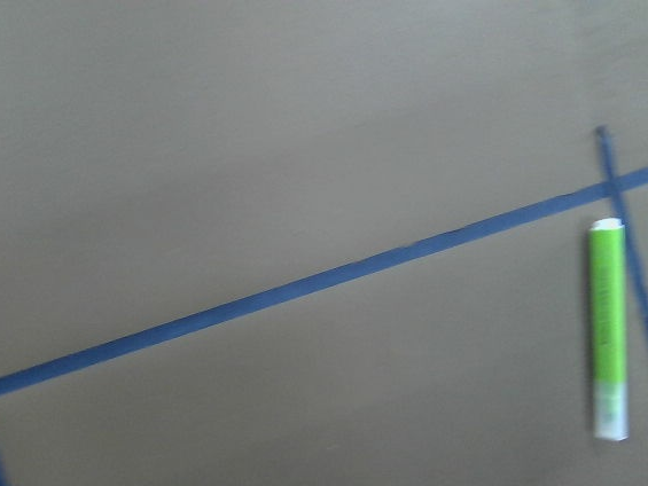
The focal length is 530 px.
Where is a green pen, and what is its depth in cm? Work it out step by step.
Pixel: (608, 330)
Edges: (606, 219), (609, 440)
Apparent size = √((609 - 606)² + (440 - 219)²) = 221 px
Real size ≈ 14.0 cm
Distance from the camera = focal length × real size / apparent size = 530 × 14.0 / 221 = 33.6 cm
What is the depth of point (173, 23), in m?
0.31
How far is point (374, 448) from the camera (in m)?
0.33
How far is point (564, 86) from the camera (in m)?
0.33
